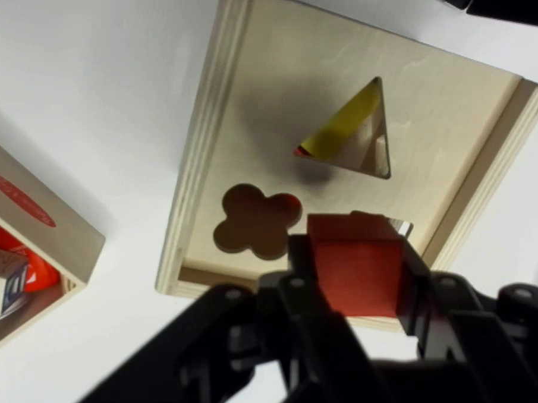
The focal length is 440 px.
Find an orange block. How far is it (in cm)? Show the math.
Location: (356, 242)
Edges: (314, 264), (402, 264)
Size in the image = 402 - 314 = 88 px
Actual size ~ 2.9 cm
Depth = focal length * actual size / size in the image = 440 * 2.9 / 88 = 14.5 cm
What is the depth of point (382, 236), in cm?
15.0
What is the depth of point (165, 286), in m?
0.21
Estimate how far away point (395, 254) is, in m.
0.15
